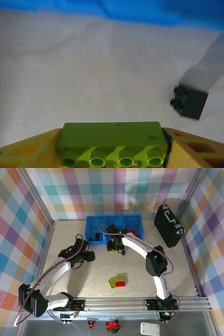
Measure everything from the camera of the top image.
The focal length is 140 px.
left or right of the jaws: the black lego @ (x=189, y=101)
right
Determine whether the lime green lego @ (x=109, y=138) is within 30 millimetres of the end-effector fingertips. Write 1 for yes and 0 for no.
1
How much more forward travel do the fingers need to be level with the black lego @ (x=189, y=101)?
2.0 inches
